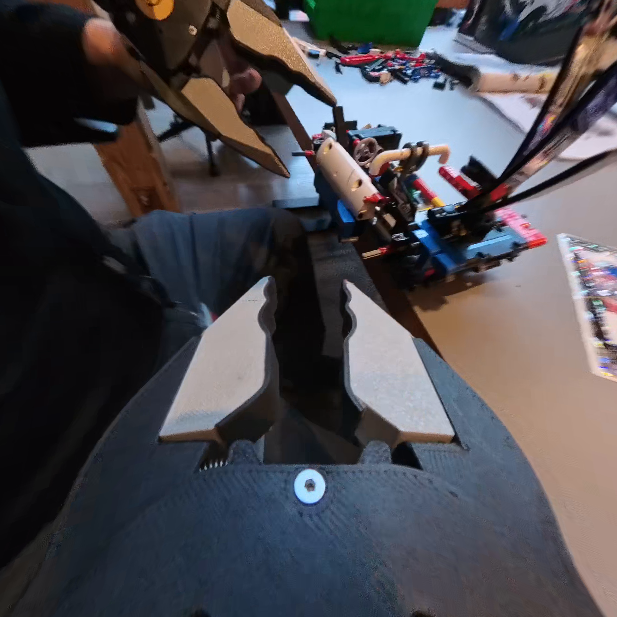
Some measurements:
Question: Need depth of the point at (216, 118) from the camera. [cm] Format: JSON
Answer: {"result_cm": 21.3}

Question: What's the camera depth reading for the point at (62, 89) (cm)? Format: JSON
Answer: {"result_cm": 26.9}

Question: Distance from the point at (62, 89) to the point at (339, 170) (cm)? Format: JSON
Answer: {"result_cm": 30.5}

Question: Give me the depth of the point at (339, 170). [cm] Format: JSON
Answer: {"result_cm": 22.6}

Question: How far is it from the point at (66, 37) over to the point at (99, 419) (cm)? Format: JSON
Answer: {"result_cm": 34.4}

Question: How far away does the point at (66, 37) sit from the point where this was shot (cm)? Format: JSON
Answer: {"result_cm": 24.1}

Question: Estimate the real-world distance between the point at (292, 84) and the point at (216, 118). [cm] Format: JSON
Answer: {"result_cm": 7.6}

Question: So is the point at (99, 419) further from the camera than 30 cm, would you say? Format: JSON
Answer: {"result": false}

